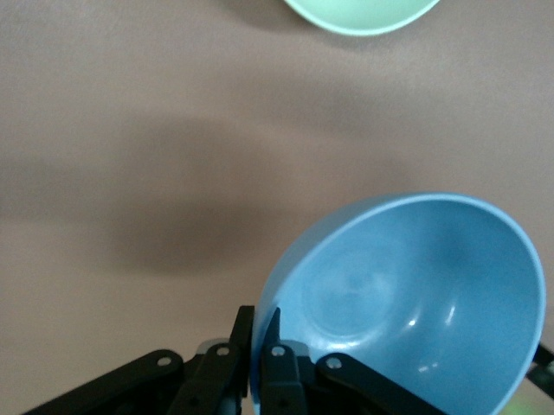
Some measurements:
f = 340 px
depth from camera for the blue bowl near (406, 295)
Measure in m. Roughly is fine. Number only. 0.18
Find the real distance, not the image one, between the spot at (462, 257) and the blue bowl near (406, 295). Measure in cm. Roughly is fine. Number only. 4
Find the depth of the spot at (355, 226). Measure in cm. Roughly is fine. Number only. 16
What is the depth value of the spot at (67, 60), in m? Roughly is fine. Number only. 0.21
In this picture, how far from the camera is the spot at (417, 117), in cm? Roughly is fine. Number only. 28
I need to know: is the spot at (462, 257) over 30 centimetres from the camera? No
